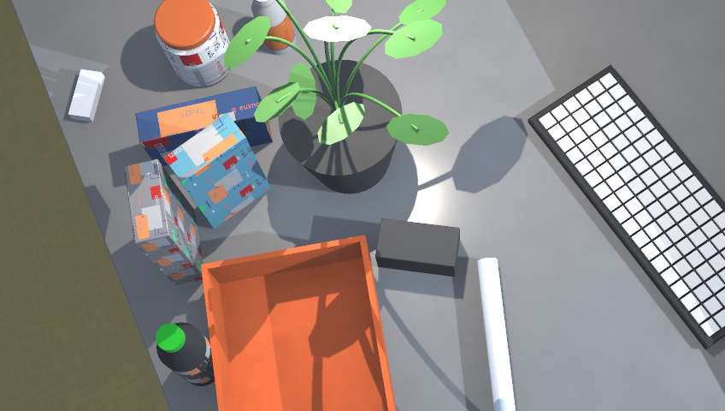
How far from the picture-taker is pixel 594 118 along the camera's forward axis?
4.848 feet

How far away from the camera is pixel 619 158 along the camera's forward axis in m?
1.459

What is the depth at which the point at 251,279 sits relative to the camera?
146.6 cm

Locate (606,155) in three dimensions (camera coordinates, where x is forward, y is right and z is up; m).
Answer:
(1.461, 0.305, 0.063)

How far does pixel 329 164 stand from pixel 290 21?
0.249 m

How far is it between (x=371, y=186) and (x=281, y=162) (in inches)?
4.90

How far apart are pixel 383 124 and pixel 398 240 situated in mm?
145

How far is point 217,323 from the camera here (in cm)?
140.4

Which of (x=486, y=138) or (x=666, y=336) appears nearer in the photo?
(x=666, y=336)

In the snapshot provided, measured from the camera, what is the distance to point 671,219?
4.688 ft

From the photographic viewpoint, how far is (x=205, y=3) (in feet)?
4.780

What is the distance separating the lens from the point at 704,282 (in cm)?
140.5

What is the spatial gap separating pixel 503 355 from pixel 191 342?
369mm

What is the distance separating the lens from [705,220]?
1.425 metres

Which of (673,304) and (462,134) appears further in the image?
(462,134)

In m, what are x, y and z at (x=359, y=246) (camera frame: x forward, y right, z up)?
(1.412, -0.004, -0.049)

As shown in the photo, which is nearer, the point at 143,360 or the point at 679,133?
the point at 679,133
